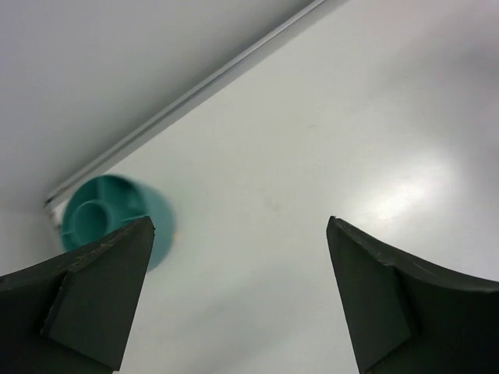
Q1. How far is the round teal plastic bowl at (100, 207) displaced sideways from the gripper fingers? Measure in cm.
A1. Left by 21.0 cm.

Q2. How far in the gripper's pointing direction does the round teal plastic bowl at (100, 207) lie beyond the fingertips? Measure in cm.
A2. 17.9 cm.

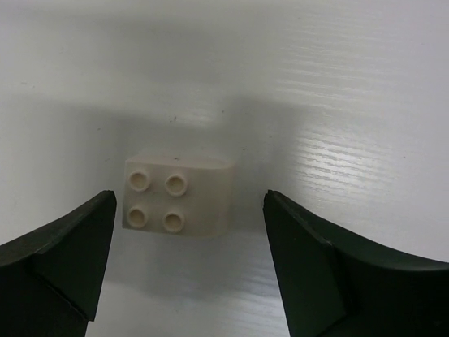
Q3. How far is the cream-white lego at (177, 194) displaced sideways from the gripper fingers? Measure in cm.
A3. Left by 0.5 cm.

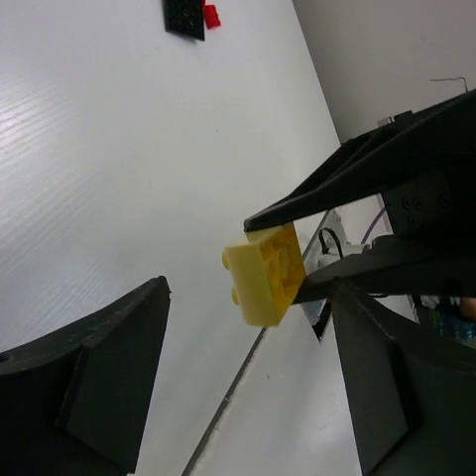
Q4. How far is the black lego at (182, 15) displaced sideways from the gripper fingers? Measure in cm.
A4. Left by 7.9 cm.

